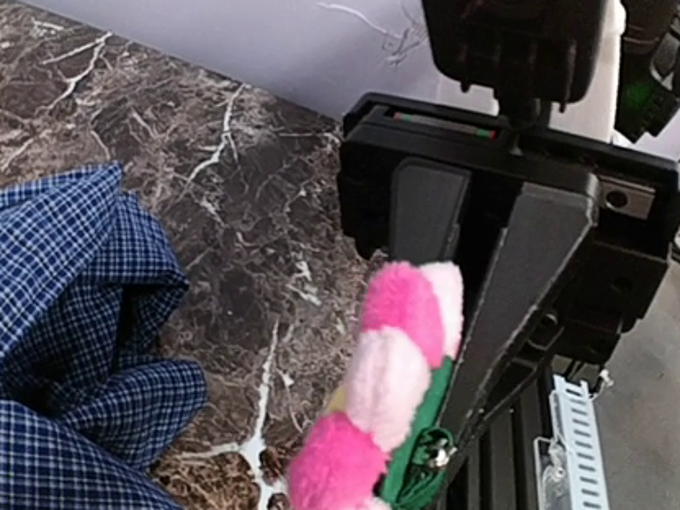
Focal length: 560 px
Q1. What's the camera's distance to the spot at (378, 419)? In cm, please.
A1. About 7.9 centimetres.

Q2. depth from camera for the spot at pixel (0, 33)
In cm, please.
A2. About 50.4 centimetres.

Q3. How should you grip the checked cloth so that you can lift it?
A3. Pinch a raised fold gently

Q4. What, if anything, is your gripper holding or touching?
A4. The gripper is holding a soft, fuzzy object with pink, pale pink and green parts.

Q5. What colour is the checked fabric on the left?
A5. Dark blue and white

Q6. Say the depth of the spot at pixel (239, 360). In cm, please.
A6. About 34.7 centimetres.

